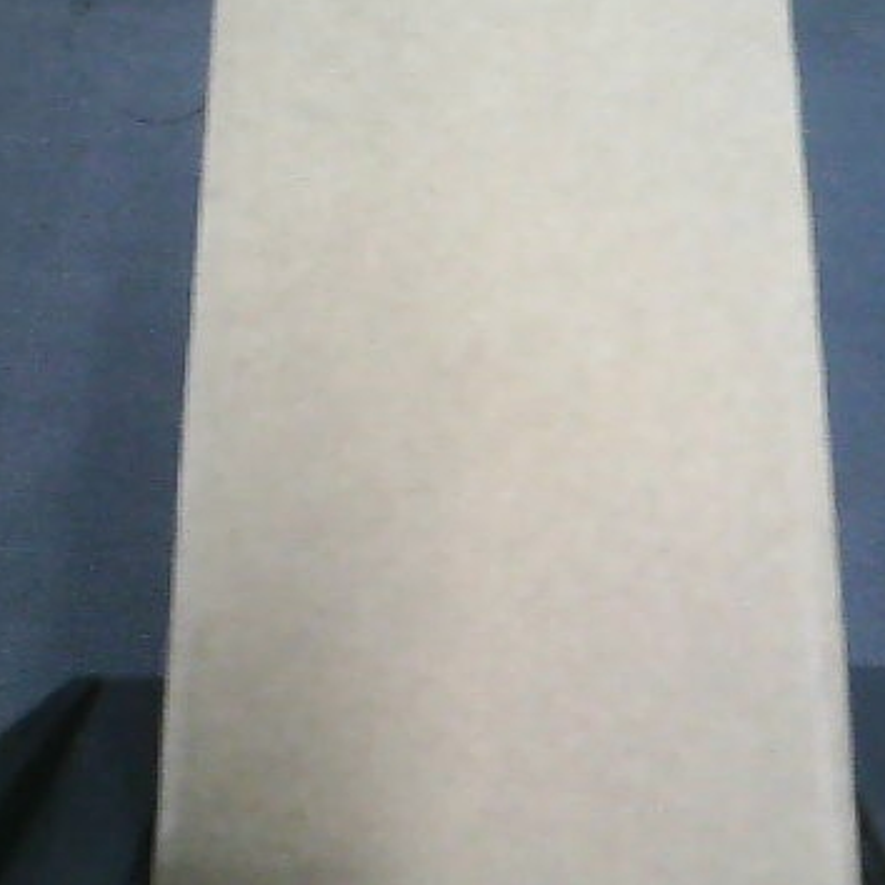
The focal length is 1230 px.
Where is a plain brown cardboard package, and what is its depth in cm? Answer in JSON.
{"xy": [506, 353], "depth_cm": 9.0}
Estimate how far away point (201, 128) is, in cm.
59.2
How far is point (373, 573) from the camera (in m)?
0.086
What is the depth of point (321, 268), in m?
0.092
